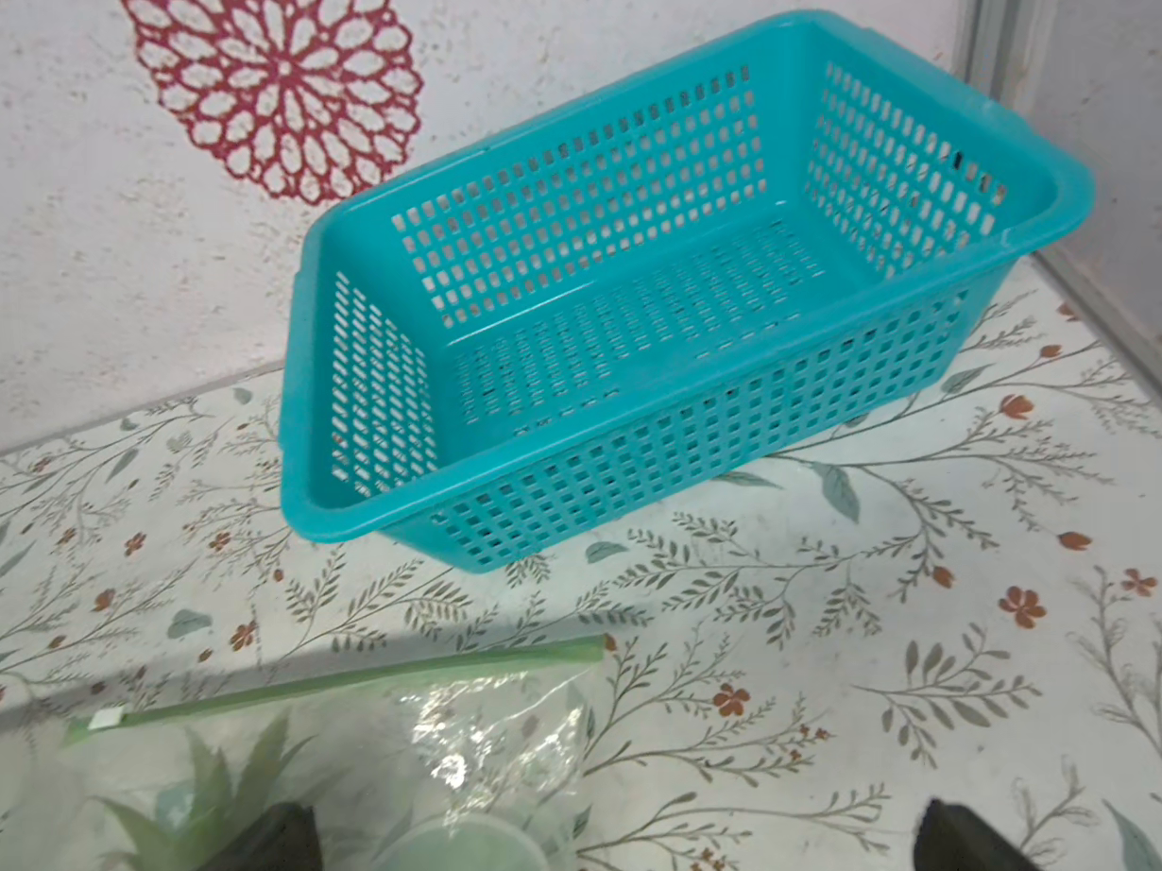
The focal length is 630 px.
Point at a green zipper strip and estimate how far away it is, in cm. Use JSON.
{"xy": [586, 650], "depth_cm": 26.7}
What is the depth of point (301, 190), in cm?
47.3
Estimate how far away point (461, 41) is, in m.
0.419
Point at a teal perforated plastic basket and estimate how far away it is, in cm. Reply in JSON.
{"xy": [718, 256], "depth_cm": 45.6}
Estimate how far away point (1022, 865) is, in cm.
7.9
